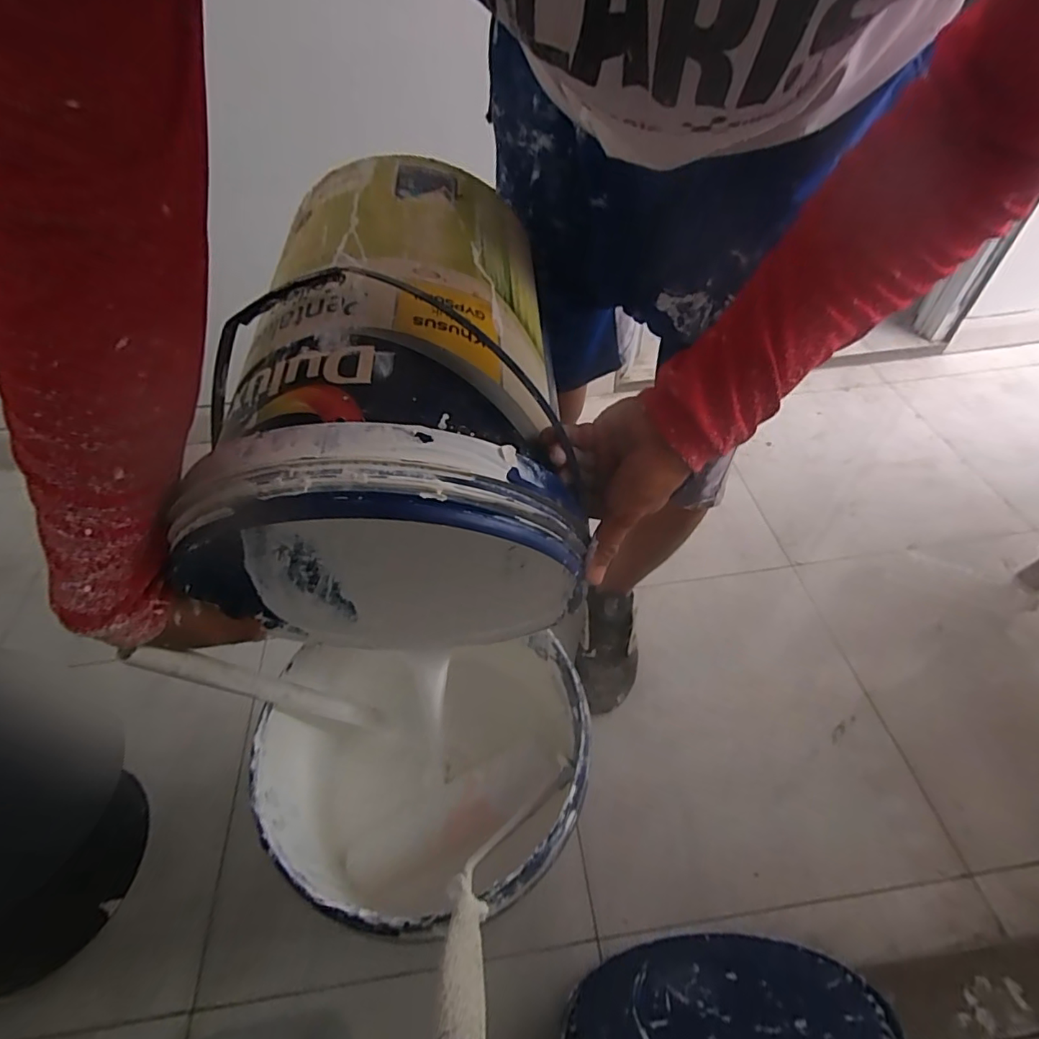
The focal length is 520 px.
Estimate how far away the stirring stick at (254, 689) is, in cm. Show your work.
Edges: (133, 651), (381, 724)
Actual span: about 24.4 cm
Apparent span = sqrt((381 - 133)^2 + (724 - 651)^2) = 259 px
Distance from the camera = focal length * actual span / apparent span = 520 * 24.4 / 259 = 49.0 cm
